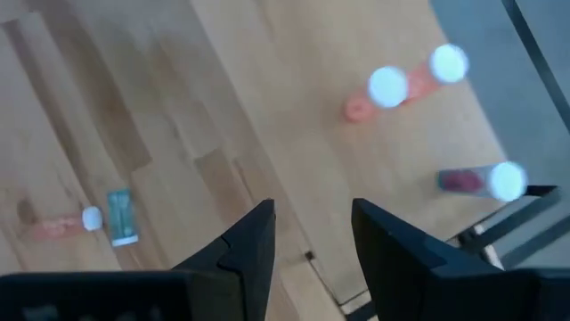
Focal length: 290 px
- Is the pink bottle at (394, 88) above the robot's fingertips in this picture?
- Yes.
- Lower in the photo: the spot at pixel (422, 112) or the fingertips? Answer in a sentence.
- The fingertips are lower in the photo.
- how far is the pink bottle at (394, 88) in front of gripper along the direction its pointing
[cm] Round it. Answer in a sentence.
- To be level with the pink bottle at (394, 88), the gripper must still advance 9 cm.
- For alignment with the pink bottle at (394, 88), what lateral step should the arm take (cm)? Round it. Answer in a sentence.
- Lining my fingers up with the pink bottle at (394, 88) takes a sideways move of 5 cm to the right.
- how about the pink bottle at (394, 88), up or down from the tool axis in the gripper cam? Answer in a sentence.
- Judging by the wrist camera, the tool tip reaches alignment with the pink bottle at (394, 88) by moving up.
